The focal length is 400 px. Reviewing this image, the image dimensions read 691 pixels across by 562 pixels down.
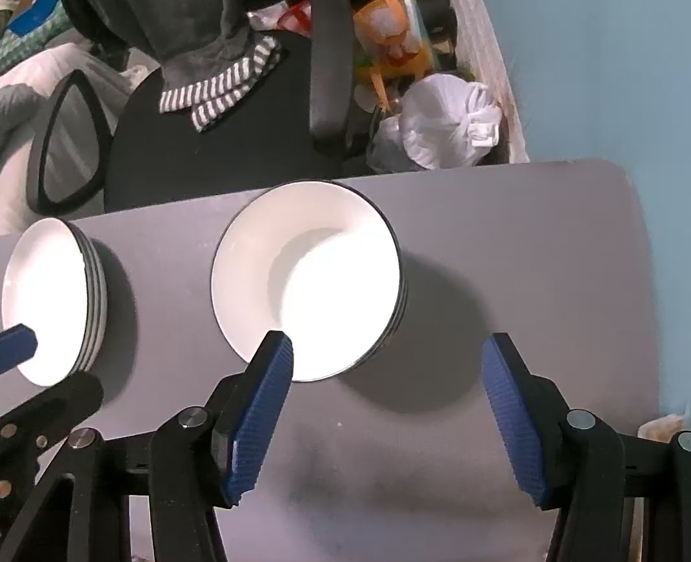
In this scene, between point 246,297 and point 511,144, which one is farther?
point 511,144

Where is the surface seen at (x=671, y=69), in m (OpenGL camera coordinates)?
(0.226, 0.144, -0.177)

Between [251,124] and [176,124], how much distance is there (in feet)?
0.525

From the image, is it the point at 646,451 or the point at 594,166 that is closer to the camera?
the point at 646,451

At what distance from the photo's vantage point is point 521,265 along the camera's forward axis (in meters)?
0.284

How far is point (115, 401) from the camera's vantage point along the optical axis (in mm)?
345

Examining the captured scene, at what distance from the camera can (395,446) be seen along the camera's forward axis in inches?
11.38

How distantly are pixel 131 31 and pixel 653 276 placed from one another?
0.848m

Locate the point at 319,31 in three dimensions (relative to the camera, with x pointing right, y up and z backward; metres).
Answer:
(-0.040, 0.300, -0.415)

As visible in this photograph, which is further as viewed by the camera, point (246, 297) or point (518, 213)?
point (518, 213)

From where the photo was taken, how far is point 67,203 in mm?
573

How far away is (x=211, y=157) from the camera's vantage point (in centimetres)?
61.4

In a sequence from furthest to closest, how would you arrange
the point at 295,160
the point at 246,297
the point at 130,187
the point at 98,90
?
1. the point at 98,90
2. the point at 130,187
3. the point at 295,160
4. the point at 246,297

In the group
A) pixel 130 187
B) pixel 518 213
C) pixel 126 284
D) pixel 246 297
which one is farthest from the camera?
pixel 130 187

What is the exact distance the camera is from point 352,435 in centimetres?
29.7

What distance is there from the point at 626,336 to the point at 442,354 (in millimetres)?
153

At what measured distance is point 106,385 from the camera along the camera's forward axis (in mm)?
349

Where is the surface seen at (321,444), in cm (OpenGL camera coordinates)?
(-2.1, -13.1, -30.1)

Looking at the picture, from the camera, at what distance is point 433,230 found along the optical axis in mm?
302

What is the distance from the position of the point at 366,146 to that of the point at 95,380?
783mm

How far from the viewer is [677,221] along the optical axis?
215 mm

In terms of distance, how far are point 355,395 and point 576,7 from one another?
0.431 metres

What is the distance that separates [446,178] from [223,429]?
0.273 metres
